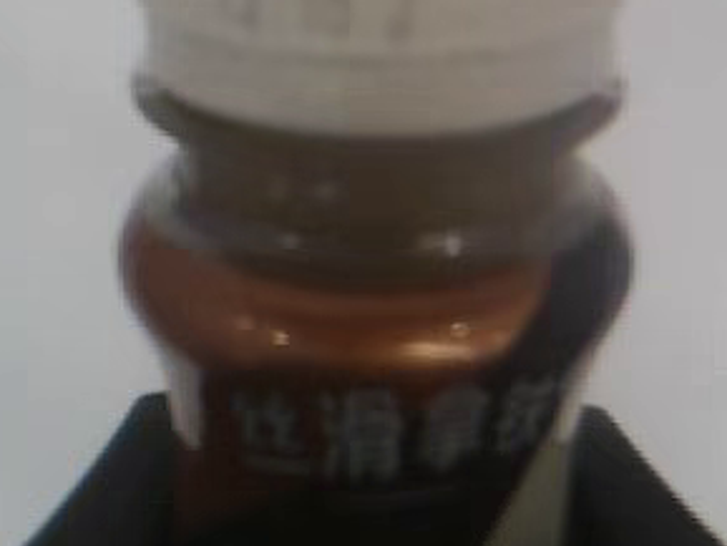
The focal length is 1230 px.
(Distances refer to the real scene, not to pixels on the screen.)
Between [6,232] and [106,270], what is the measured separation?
0.027 metres

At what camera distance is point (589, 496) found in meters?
0.101

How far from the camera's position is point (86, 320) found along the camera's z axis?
315 millimetres

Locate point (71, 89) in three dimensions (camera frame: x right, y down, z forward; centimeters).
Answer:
(-7.3, -4.6, 30.7)

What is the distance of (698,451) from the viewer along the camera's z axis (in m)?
0.334

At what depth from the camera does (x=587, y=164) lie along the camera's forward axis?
320 mm

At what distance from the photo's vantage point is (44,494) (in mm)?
320

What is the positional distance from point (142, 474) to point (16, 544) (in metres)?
0.235

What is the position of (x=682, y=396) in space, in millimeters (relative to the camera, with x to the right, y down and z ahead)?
(84, 32, 331)

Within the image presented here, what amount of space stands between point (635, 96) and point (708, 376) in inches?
3.00

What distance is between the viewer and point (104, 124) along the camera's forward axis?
309mm

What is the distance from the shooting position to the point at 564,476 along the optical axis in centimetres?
10.6

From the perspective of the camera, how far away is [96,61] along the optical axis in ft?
1.005

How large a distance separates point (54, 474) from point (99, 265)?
54 mm

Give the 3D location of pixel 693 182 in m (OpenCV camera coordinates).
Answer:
(0.086, -0.024, 0.324)

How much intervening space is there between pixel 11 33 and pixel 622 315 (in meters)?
0.172

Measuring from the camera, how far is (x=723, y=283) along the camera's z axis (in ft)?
1.076
